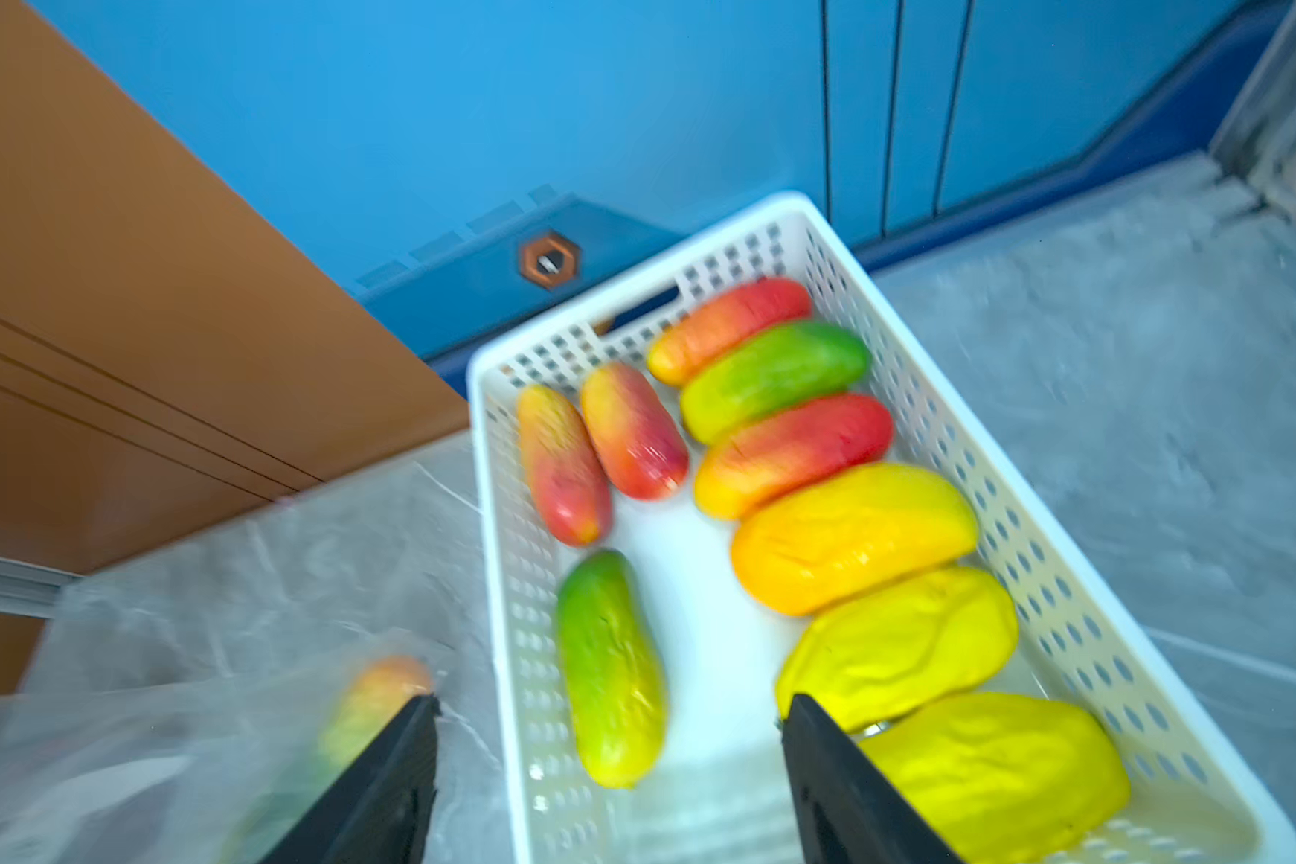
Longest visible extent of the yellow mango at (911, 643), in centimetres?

11.6 centimetres

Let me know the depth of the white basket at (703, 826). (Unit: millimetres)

268 millimetres

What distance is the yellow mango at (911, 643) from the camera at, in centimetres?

23.1 centimetres

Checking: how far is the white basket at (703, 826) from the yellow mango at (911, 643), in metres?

0.143 metres

